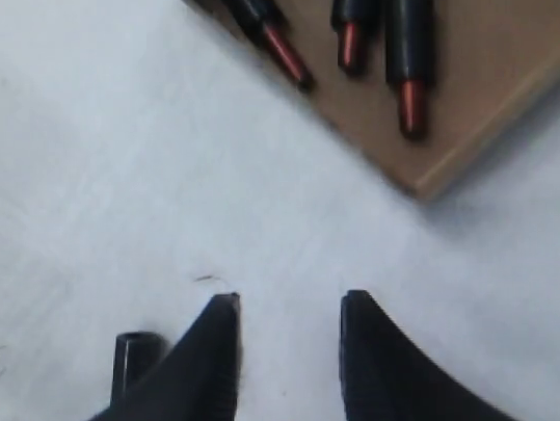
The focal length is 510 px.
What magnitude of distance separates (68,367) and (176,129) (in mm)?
116

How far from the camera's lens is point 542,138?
17.9 centimetres

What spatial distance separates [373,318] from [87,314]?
0.163m

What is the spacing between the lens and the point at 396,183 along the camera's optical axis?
7.58 inches

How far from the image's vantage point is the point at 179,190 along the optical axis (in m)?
0.221

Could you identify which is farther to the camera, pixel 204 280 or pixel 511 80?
pixel 204 280

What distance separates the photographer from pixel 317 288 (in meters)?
0.200

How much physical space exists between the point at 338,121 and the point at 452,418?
0.466 ft

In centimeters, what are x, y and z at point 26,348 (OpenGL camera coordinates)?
(-11.6, -6.3, -23.9)

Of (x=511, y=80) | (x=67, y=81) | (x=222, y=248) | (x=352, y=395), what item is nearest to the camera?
(x=352, y=395)

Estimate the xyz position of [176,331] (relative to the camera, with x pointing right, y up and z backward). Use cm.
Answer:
(-4.4, -5.0, -21.7)

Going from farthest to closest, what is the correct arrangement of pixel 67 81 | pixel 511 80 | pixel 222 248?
pixel 67 81
pixel 222 248
pixel 511 80

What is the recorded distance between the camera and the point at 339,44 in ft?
0.652

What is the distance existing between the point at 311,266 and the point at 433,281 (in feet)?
0.151

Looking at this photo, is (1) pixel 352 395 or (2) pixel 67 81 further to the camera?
(2) pixel 67 81

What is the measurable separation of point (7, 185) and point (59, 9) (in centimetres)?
8.9

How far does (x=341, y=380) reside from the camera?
0.191 m

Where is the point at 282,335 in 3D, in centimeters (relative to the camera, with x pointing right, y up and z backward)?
(0.1, -4.9, -20.3)

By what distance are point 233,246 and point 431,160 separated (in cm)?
8.6

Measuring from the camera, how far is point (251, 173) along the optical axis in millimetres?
211

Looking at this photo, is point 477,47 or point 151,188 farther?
point 151,188

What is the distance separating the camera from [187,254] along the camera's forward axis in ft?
0.715

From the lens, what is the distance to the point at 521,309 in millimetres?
178
